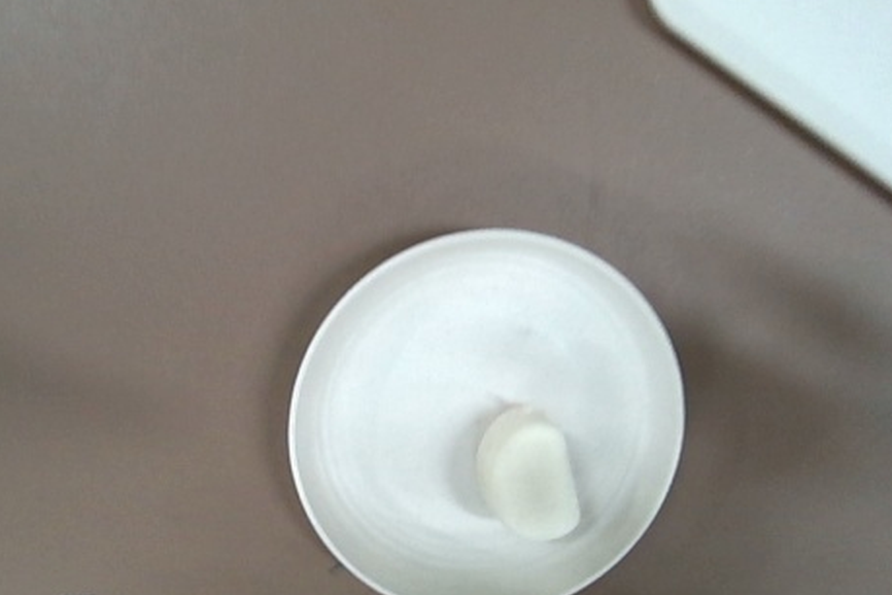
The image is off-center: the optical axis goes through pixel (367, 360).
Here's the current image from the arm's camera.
What are the coordinates, in centimeters, of the bun in a camera-centered frame with axes x right, y down, z forward?
=> (8.0, 5.7, 36.5)
